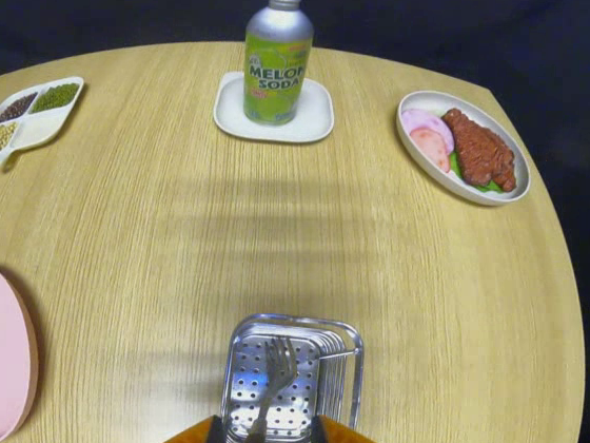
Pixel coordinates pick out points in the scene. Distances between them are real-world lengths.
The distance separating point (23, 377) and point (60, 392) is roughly 4 cm.
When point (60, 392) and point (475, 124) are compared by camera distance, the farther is point (475, 124).
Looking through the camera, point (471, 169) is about 37 cm away.
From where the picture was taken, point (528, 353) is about 28 cm away.
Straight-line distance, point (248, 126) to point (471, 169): 26 cm.
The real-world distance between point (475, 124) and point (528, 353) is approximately 33 cm.
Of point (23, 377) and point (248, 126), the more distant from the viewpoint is point (248, 126).
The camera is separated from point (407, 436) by 22 cm.
